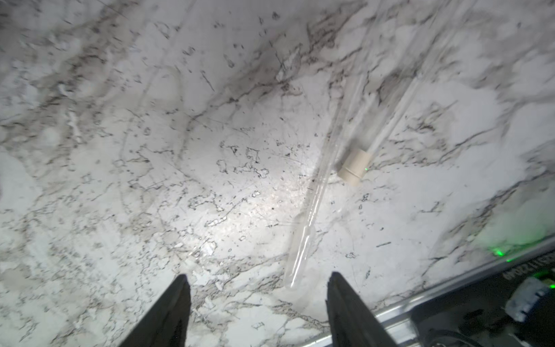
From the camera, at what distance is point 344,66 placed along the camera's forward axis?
149mm

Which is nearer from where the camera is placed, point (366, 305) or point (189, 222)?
point (189, 222)

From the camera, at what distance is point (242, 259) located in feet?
0.602

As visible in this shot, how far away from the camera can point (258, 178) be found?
6.50 inches

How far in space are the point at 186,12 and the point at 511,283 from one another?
303 mm

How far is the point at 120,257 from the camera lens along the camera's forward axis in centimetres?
17.2

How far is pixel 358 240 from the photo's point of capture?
18.9 cm

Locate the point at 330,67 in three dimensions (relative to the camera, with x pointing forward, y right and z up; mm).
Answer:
(148, 34, 65)

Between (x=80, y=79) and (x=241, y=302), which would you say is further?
(x=241, y=302)

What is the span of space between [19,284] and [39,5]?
199 mm

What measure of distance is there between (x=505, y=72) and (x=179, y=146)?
223 mm

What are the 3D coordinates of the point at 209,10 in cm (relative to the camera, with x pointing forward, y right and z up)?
(13.0, -4.2, 9.3)

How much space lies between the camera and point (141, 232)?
0.551 ft

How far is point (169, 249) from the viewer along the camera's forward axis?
0.572 ft

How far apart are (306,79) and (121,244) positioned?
179 mm

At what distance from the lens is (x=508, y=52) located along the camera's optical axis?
0.158m

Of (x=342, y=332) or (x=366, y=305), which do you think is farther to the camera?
(x=366, y=305)
